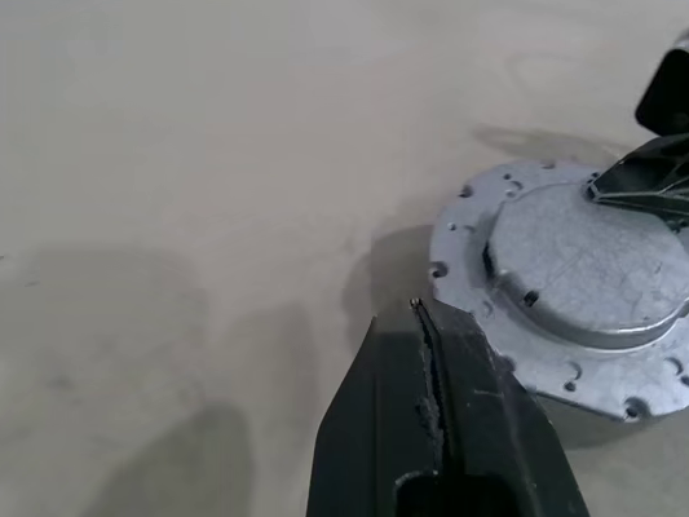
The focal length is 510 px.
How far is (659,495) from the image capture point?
142 mm

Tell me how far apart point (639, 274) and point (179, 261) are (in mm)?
146

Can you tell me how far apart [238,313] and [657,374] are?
0.402 ft

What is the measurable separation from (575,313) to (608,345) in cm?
1.1

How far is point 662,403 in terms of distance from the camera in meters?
0.112

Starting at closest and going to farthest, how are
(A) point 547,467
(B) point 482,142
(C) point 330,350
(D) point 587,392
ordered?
(A) point 547,467
(D) point 587,392
(C) point 330,350
(B) point 482,142

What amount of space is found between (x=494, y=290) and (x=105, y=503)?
4.44 inches

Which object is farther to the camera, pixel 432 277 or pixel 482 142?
pixel 482 142

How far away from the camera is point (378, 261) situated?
0.191 metres

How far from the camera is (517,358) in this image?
0.121 meters

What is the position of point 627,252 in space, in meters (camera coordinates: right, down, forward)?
(0.076, -0.002, 0.133)

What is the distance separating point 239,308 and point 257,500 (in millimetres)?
63

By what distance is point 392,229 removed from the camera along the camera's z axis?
0.669ft

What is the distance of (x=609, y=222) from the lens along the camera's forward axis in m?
0.141

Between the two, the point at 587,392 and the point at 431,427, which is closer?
the point at 431,427

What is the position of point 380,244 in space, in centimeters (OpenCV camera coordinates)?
(1.4, -0.5, 19.7)

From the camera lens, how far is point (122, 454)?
0.451 feet

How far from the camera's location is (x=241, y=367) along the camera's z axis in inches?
6.19

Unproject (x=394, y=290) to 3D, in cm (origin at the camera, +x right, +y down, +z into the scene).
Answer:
(1.8, 1.2, 18.2)

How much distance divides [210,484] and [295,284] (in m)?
0.071

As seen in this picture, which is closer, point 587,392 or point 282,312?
point 587,392

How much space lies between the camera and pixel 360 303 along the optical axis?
0.177 meters

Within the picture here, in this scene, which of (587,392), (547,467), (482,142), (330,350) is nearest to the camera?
(547,467)
